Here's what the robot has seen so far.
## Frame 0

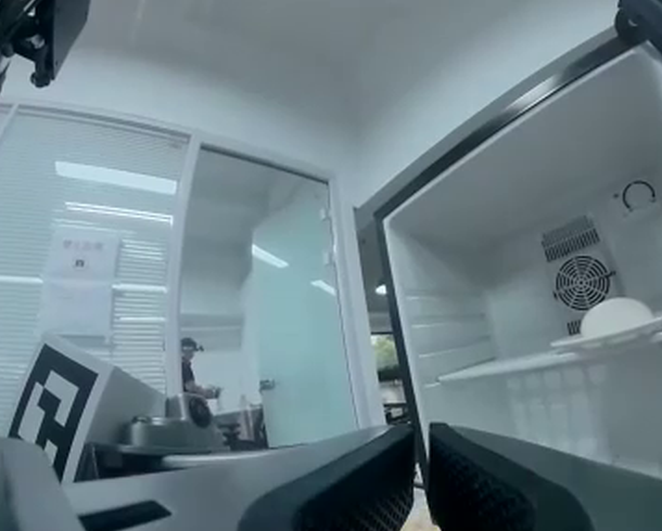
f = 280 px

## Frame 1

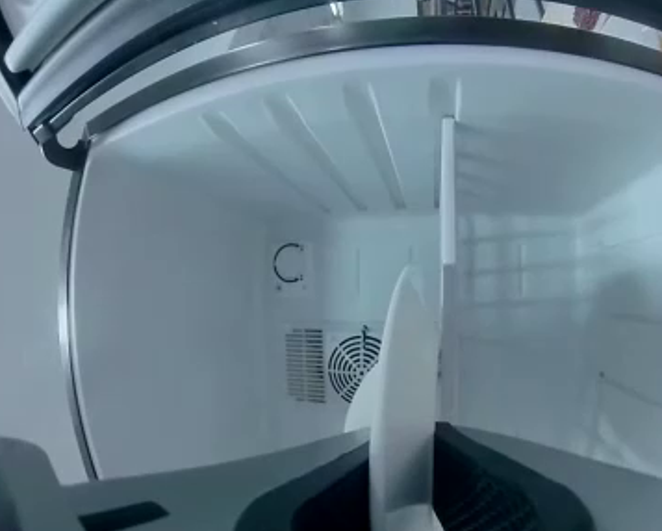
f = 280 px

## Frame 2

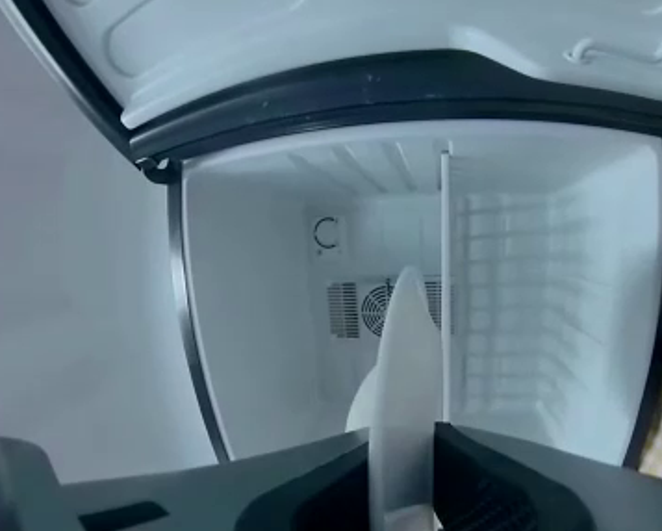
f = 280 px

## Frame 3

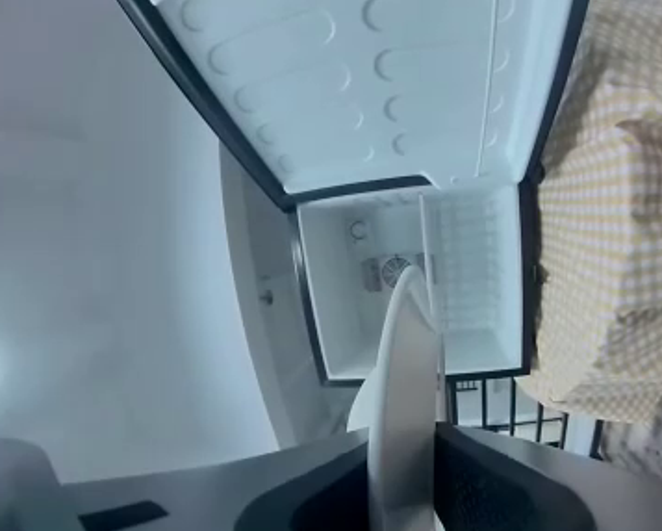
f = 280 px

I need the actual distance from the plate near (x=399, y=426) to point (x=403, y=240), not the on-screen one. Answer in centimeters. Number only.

64.4

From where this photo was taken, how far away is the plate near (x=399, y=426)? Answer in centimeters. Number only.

8.1

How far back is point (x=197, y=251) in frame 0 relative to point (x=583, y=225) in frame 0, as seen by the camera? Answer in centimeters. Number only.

130.6

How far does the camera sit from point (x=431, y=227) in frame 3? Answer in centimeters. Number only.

66.5

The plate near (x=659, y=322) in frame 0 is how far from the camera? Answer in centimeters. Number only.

12.3

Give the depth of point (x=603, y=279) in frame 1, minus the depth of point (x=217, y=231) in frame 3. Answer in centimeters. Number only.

-158.2

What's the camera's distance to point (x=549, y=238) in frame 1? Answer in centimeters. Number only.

23.5

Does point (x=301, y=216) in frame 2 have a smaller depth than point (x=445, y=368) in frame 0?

no

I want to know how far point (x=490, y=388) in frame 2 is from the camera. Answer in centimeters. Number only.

35.9

